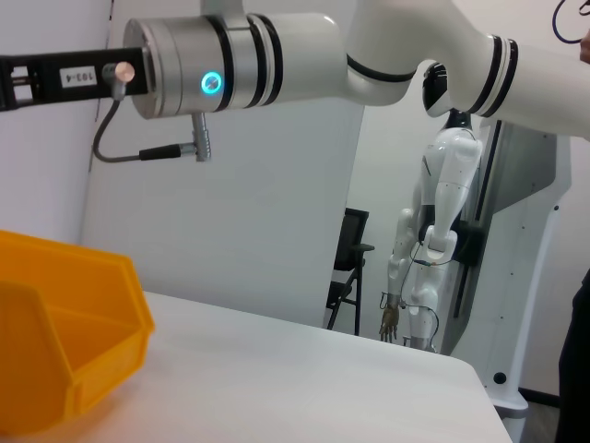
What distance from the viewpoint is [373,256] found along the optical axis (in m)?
2.776

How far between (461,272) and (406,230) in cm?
33.5

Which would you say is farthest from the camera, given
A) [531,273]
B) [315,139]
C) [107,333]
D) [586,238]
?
[586,238]

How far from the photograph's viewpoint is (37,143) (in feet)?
2.348

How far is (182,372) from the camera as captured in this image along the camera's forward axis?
578mm

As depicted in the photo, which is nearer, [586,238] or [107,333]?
[107,333]

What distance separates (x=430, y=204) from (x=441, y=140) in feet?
0.741

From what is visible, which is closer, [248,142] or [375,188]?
[248,142]

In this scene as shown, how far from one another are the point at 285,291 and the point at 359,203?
78.24 inches

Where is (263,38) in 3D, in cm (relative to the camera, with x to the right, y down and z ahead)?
(-2.0, -14.1, 43.0)

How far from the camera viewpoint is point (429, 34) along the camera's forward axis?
0.461m

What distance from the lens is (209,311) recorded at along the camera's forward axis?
0.795 m

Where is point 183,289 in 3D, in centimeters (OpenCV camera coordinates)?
(-16.3, 10.2, 87.5)

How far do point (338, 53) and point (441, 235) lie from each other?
144.6 cm

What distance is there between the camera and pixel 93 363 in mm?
418

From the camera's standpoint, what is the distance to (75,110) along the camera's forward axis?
796 mm

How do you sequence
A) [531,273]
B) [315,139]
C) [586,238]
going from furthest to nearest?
[586,238] → [531,273] → [315,139]

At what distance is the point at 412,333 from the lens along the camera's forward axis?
1842 mm

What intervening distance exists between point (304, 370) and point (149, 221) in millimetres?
369

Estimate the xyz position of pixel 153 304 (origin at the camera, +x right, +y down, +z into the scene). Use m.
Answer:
(-0.188, 0.112, 0.783)

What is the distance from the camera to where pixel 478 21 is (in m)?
2.661

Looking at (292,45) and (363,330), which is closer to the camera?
(292,45)

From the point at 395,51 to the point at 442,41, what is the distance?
0.128 ft
